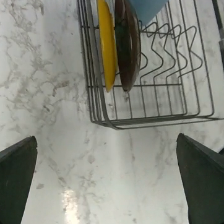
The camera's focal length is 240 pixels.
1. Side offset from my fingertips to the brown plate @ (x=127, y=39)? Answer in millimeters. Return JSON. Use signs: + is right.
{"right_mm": 27}
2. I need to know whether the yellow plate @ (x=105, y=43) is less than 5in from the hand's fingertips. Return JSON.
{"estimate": false}
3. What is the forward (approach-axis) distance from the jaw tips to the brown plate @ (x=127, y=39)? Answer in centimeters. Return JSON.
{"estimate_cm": 20.9}
